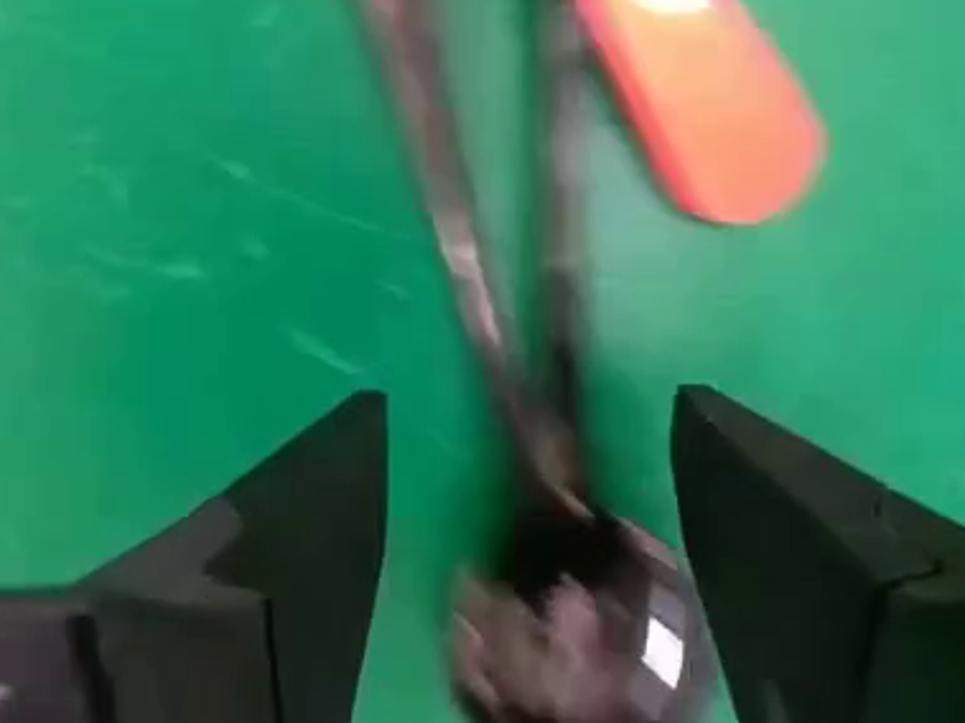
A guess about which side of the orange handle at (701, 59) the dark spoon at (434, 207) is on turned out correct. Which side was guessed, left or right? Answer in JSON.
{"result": "left"}

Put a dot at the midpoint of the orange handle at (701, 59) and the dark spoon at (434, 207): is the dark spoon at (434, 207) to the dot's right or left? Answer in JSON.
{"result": "left"}

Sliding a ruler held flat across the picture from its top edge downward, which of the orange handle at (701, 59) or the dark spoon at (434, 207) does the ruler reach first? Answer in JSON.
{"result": "the orange handle"}

